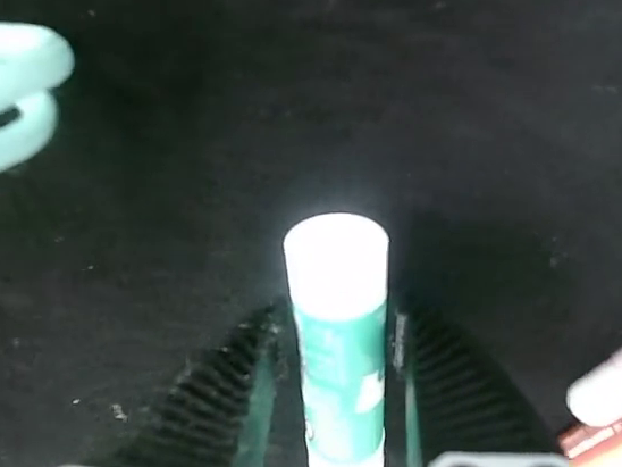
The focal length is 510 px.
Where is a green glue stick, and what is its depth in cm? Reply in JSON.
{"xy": [336, 251], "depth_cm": 10.4}
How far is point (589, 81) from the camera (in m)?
0.094
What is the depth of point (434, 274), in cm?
12.0
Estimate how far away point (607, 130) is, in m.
0.098
